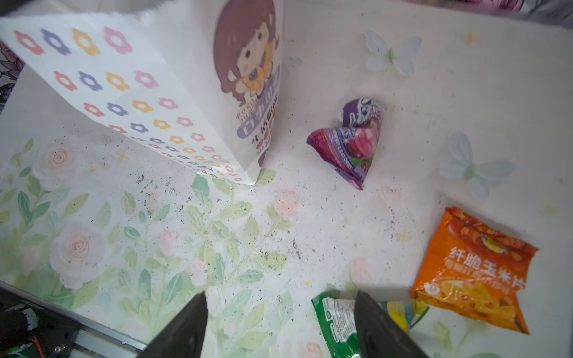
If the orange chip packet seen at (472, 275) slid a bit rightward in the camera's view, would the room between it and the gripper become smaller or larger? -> larger
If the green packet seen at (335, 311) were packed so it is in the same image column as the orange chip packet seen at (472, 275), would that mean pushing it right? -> yes
